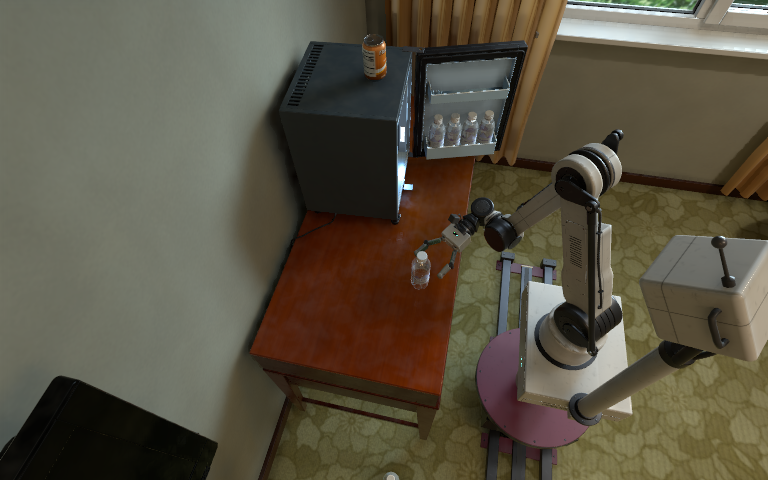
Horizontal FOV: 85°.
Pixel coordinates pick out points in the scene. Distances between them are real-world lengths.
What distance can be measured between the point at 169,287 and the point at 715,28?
2442 mm

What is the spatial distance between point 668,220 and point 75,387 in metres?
2.810

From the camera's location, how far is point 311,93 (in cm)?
121.6

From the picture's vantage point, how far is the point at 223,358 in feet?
4.077

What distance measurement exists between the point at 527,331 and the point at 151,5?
1267 mm

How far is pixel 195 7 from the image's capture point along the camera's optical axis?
868mm

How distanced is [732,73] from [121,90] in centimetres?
247.4

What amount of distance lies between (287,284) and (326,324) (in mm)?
203

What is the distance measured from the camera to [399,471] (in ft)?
5.788

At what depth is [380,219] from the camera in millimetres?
1556

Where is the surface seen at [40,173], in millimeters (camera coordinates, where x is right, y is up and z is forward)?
(-493, 95, 605)

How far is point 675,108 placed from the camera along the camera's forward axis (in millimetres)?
2165

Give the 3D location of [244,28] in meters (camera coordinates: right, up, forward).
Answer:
(-0.351, 0.533, 1.060)

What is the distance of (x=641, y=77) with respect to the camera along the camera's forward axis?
207.2cm

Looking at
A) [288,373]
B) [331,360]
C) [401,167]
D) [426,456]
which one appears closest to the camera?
[331,360]

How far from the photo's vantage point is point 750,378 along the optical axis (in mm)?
1934

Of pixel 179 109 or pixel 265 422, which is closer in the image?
pixel 179 109

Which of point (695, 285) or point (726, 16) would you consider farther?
point (726, 16)

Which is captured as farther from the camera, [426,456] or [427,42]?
[427,42]

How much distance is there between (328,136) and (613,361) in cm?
108.9

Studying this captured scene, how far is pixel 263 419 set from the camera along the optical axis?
1652mm

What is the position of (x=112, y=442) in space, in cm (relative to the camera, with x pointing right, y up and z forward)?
(-39.9, -29.8, 61.9)

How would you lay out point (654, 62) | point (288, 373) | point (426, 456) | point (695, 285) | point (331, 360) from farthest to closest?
point (654, 62) → point (426, 456) → point (288, 373) → point (331, 360) → point (695, 285)
